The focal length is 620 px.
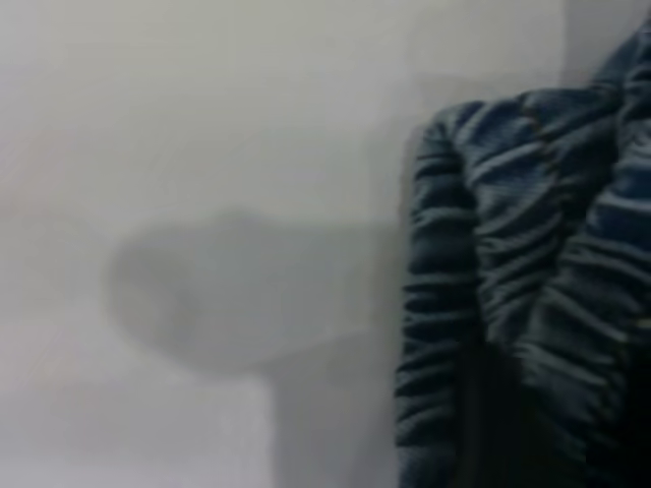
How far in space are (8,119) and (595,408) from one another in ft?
0.474

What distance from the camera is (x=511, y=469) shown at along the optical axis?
8.2 cm

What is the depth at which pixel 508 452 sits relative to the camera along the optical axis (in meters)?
0.086

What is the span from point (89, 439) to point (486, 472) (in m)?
0.100

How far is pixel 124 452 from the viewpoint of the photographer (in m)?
0.146

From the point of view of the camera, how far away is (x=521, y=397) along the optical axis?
0.102m

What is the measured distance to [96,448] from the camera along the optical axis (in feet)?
0.476

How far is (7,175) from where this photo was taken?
0.487 feet

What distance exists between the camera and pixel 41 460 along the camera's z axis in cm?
14.3

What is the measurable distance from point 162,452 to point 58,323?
3.9 centimetres

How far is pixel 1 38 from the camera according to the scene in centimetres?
15.0

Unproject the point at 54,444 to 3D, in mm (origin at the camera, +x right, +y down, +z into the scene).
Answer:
(-64, 44, 144)

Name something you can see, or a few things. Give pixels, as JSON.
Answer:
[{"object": "ruffled waistband", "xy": [519, 254]}]

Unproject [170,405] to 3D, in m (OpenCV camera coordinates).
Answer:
(-0.038, 0.036, 0.148)
